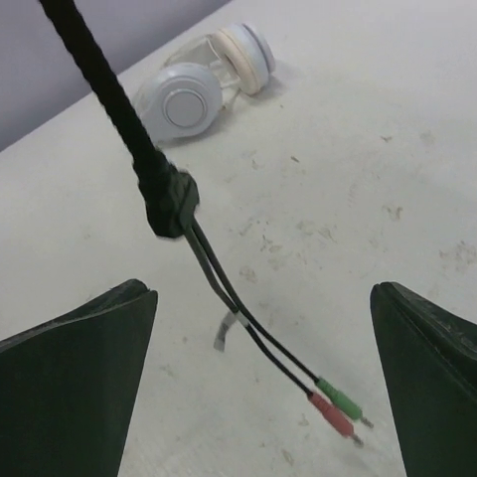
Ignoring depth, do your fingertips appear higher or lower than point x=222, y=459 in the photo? Higher.
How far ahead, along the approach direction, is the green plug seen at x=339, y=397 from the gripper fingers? 2.0 cm.
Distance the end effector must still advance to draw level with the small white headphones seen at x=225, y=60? 41.7 cm.
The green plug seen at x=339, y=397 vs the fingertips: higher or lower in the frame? Lower.
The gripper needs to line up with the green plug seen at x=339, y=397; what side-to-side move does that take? 4.9 cm to the right.
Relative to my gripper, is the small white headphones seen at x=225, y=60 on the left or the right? Left.
